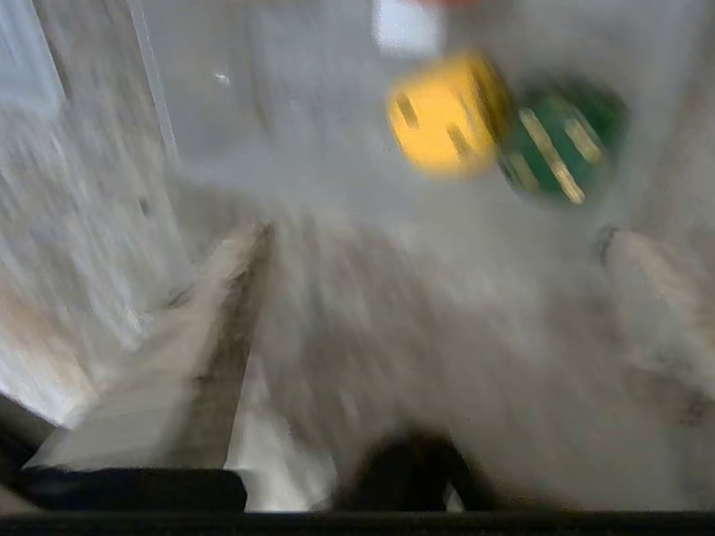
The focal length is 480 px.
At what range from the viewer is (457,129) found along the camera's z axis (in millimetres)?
264

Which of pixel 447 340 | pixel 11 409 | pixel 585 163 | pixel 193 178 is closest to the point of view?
pixel 585 163

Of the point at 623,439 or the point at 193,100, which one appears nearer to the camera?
the point at 623,439

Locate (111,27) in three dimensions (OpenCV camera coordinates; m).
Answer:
(-0.213, -0.209, 0.431)

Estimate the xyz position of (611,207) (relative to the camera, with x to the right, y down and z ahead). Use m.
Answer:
(0.163, -0.039, 0.294)

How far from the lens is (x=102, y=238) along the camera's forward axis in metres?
0.617

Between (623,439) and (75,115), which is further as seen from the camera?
(75,115)

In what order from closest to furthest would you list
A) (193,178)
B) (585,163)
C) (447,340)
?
1. (585,163)
2. (447,340)
3. (193,178)

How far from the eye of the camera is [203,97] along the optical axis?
1.376 ft

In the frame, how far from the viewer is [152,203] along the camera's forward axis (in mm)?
532

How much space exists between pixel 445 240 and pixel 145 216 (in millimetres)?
352

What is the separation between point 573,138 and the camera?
0.237m

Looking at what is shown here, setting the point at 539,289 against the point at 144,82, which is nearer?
the point at 539,289

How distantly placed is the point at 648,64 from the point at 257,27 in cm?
26.5

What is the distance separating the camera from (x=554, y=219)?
318mm

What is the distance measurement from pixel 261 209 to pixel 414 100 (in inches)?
8.95

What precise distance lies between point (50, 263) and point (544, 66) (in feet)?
2.367

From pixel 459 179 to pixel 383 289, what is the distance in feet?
0.432

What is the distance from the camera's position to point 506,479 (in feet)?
1.561

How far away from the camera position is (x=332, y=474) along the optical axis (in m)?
0.641

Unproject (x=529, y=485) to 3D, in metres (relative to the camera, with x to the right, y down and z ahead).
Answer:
(0.172, 0.218, 0.464)

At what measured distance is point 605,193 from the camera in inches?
11.49

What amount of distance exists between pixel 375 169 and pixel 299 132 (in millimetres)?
71
